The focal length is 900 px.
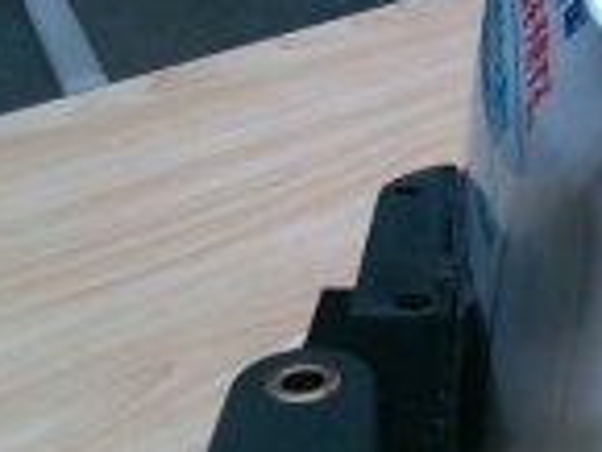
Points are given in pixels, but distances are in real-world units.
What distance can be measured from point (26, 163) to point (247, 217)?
105mm

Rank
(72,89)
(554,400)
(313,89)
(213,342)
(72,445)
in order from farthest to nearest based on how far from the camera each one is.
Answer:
(72,89)
(313,89)
(213,342)
(72,445)
(554,400)

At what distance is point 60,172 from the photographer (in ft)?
1.40

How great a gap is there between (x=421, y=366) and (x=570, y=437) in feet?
0.05

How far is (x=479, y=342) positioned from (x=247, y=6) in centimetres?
163.6

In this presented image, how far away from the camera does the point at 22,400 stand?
344 mm

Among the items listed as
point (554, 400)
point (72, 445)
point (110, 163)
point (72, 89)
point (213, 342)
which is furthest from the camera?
point (72, 89)

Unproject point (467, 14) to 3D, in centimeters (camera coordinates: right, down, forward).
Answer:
(9.6, -12.3, 51.1)

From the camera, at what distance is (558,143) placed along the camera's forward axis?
68 millimetres

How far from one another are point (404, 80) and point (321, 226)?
0.11 m

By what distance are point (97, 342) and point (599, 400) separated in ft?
1.00

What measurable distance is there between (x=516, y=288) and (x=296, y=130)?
1.224 feet

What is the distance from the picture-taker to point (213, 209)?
1.338 feet

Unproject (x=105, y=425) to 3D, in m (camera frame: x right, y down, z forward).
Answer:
(-0.066, 0.070, 0.335)

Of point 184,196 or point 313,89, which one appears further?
point 313,89

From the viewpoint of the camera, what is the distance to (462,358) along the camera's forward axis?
0.08 metres

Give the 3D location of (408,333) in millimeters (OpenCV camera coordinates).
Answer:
(9, 9, 77)

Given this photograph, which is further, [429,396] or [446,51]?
[446,51]

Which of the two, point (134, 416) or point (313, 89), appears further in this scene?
point (313, 89)

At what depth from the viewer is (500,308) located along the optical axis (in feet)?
0.25

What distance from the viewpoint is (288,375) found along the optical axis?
75mm

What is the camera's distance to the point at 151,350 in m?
0.36

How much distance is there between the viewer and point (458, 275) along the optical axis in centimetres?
8.5
